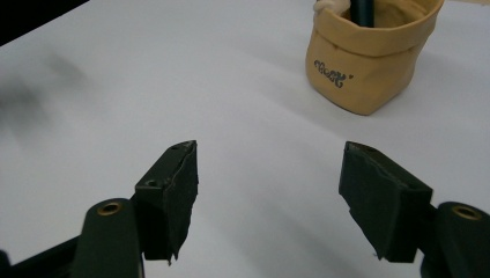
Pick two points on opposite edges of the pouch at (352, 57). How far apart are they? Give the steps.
Physical size ≈ 8.0 cm
Edges: (305, 57), (416, 57)
Apparent size = 416 - 305 = 111 px
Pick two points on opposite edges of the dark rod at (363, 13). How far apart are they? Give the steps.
Physical size ≈ 1.7 cm
Edges: (350, 13), (373, 13)
Apparent size = 373 - 350 = 23 px
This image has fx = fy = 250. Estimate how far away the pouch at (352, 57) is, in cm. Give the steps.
Depth = focal length × physical size / apparent size = 250 × 8.0 / 111 = 18.0 cm
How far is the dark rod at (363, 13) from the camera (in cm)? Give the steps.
Depth = focal length × physical size / apparent size = 250 × 1.7 / 23 = 18.5 cm
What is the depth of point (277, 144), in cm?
20.4
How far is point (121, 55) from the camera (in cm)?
34.8
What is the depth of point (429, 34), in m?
0.161
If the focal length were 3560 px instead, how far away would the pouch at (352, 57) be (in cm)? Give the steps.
Depth = focal length × physical size / apparent size = 3560 × 8.0 / 111 = 256.6 cm
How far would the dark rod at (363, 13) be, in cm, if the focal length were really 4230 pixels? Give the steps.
Depth = focal length × physical size / apparent size = 4230 × 1.7 / 23 = 312.7 cm
